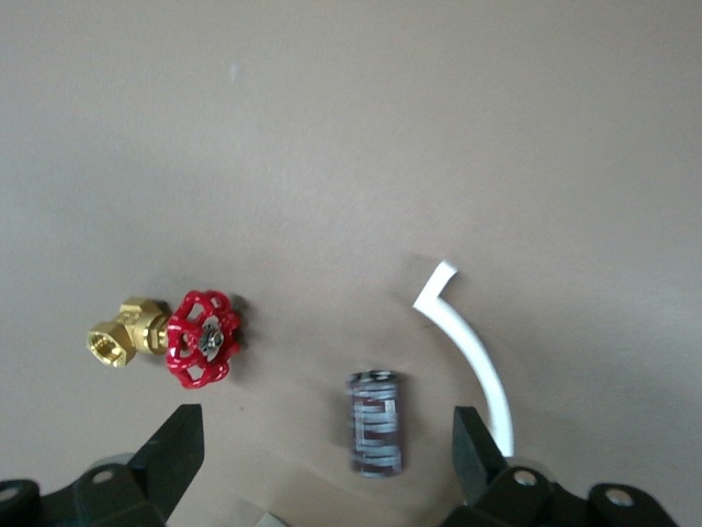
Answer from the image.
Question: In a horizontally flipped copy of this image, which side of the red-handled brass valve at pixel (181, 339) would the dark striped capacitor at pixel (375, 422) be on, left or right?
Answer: left

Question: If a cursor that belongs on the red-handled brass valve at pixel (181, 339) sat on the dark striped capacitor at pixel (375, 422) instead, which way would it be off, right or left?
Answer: right

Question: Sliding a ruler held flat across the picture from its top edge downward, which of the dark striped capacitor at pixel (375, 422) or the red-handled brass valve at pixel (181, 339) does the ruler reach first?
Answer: the red-handled brass valve

